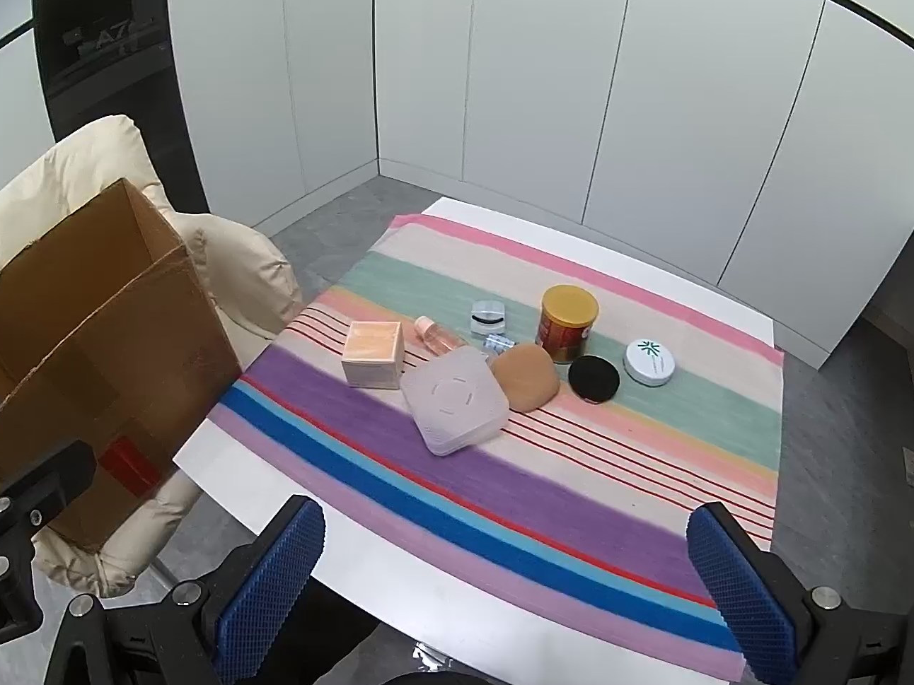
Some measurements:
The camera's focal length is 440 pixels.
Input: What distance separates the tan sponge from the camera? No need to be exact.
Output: 415 millimeters.
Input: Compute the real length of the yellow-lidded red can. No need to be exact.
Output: 83 millimeters.
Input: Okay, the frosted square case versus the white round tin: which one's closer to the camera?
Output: The frosted square case.
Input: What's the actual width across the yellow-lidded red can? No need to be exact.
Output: 52 millimeters.
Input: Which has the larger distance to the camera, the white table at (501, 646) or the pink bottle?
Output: The pink bottle.
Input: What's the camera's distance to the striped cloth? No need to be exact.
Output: 362 millimeters.
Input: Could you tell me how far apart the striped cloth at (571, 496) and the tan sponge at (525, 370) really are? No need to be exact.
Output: 127 millimeters.
